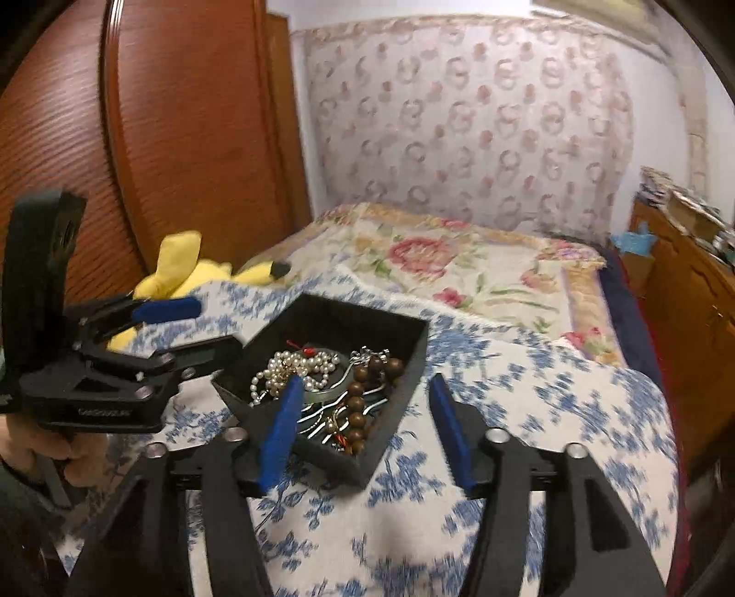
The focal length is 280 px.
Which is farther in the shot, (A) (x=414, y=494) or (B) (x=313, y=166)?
(B) (x=313, y=166)

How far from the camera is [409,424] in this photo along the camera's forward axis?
0.692ft

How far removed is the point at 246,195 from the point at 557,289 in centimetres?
121.9

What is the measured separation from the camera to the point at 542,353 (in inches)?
9.84

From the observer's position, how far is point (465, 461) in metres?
0.065

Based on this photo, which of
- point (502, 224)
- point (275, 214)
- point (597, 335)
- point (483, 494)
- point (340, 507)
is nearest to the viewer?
point (483, 494)

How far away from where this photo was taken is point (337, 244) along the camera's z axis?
1101 millimetres

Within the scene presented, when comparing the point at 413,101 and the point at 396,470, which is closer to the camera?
the point at 396,470

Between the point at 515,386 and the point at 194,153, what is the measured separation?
3.519 ft

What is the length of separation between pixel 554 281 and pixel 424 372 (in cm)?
85.0

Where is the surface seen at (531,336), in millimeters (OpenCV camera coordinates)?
(343, 56, 515)

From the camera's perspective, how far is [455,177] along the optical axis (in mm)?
1715

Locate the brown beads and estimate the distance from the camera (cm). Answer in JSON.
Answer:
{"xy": [356, 401], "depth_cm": 20.9}

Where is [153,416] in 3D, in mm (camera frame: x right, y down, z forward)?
(-92, 46, 91)

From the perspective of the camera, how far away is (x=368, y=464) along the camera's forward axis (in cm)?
15.8

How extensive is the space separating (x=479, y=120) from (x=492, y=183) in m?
0.450

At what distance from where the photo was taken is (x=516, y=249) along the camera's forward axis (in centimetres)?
101.7

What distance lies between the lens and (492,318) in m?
0.717
